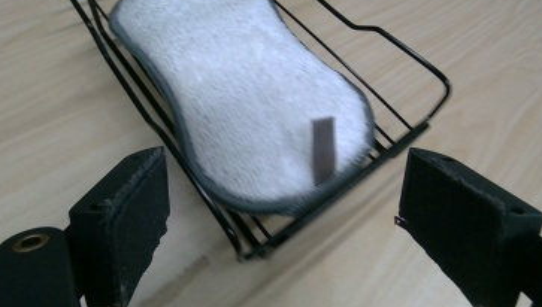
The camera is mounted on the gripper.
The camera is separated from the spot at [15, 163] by 16.9 centimeters.
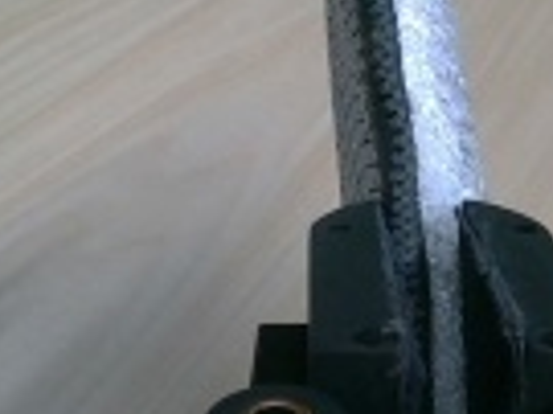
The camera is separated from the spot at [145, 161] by 25.8 centimeters.
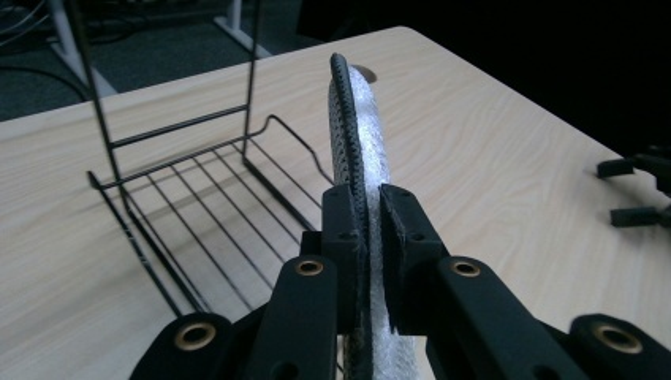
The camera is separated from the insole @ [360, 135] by 12.8 centimeters.
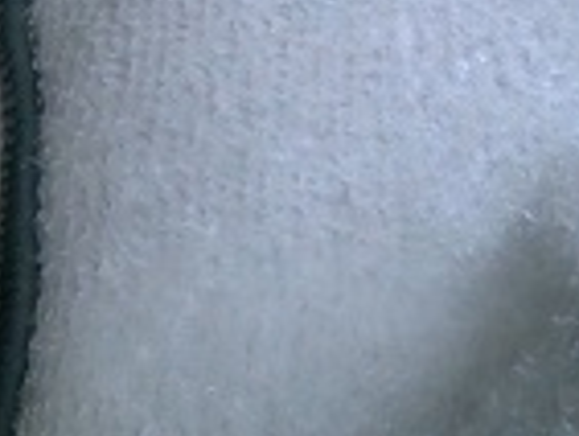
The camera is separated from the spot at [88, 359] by 8.8 centimeters.
